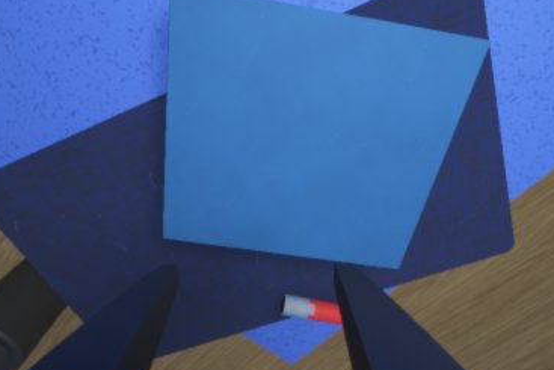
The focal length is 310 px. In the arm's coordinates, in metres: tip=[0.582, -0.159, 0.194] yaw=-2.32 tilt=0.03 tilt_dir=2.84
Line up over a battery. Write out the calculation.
Battery: at (310, 308)
Going straight down, the gripper lands at: (262, 168)
Gap right in the picture ≈ 0.043 m
Gap up in the picture ≈ -0.173 m
Picture right, in the arm's axes = (cos(yaw), sin(yaw)) = (cos(-2.32), sin(-2.32)) = (-0.681, -0.732)
Picture up, in the arm's axes = (-sin(yaw), cos(yaw)) = (0.732, -0.681)
Move = gap right × picture right + gap up × picture up = 0.043 × (-0.681, -0.732) + (-0.173) × (0.732, -0.681) = (-0.156, 0.086) m
Target = tip + move = (0.582, -0.159) + (-0.156, 0.086) = (0.426, -0.073) m
Length of the move = √((-0.156)² + 0.086²) = 0.178 m
Lined up to begin with (within 0.02 m)? 0.178 ≥ 0.02, so no
